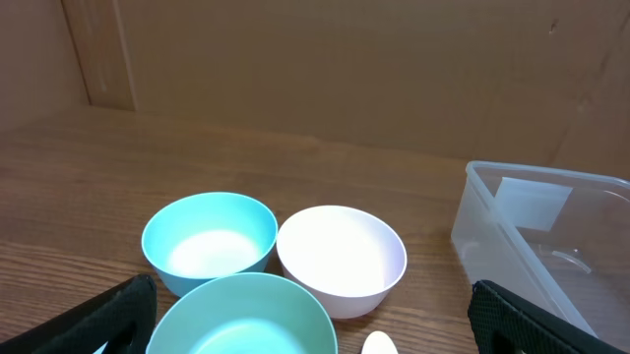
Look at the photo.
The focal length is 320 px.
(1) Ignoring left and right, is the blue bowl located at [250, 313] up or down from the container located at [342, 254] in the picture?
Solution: down
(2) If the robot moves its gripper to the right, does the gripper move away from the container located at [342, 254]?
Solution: no
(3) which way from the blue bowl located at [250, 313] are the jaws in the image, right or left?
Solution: right
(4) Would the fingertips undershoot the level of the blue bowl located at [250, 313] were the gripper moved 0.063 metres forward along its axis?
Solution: yes
